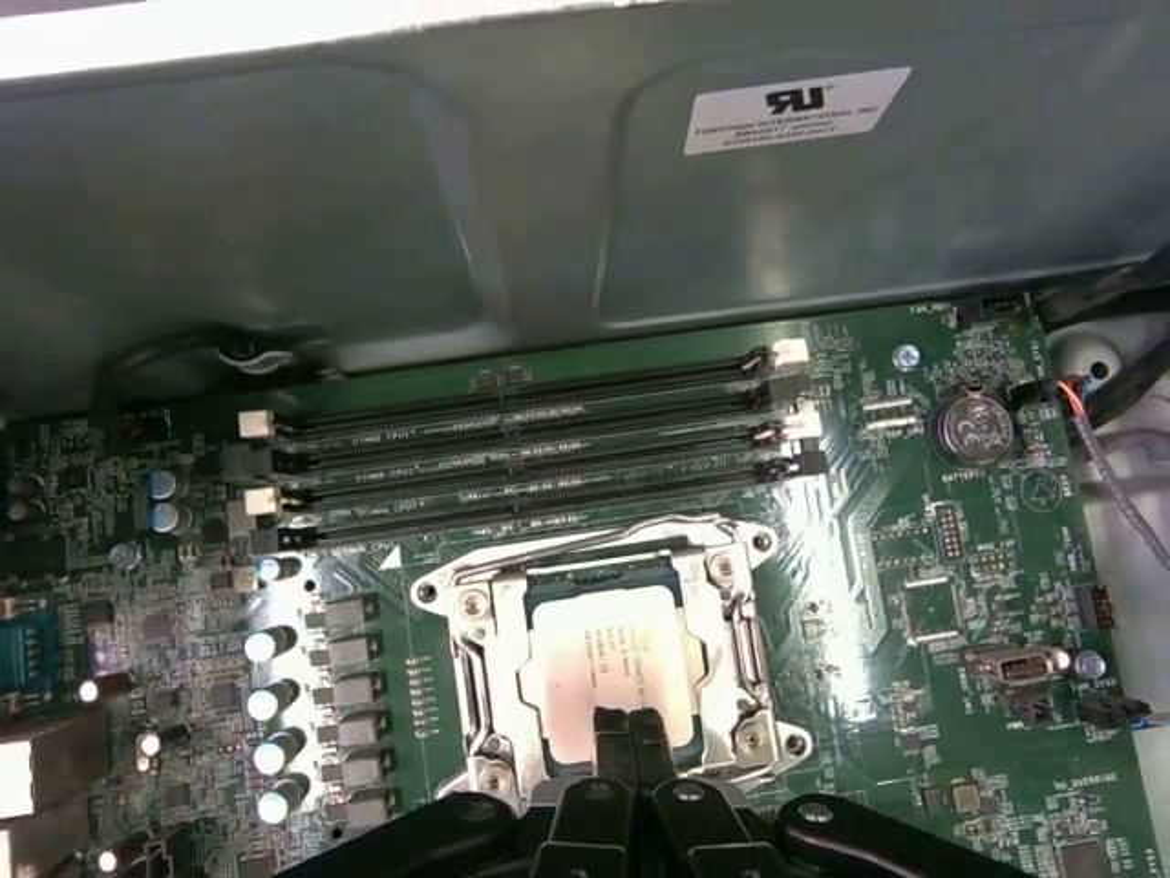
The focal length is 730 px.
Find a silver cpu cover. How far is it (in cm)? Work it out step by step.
Location: (664, 635)
Edges: (459, 687), (761, 642)
Apparent size = sqrt((761 - 459)^2 + (687 - 642)^2) = 305 px
Actual size: about 8.3 cm
Depth = focal length * actual size / apparent size = 730 * 8.3 / 305 = 19.9 cm
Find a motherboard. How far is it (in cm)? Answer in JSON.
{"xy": [326, 604], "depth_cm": 19.2}
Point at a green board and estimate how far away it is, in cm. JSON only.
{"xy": [916, 558], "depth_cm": 20.6}
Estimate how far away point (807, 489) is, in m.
0.207
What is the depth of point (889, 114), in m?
0.109
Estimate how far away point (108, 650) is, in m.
0.196
